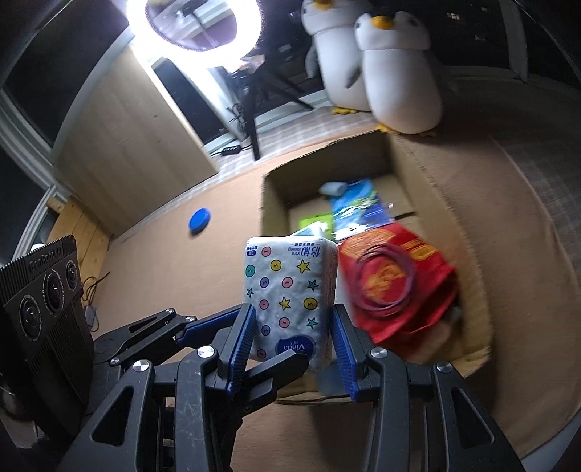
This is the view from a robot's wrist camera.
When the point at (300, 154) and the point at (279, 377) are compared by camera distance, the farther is the point at (300, 154).
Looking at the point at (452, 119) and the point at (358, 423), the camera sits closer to the point at (358, 423).
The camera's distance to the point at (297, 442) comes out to 16.4 cm.
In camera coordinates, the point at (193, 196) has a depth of 48.7 cm.
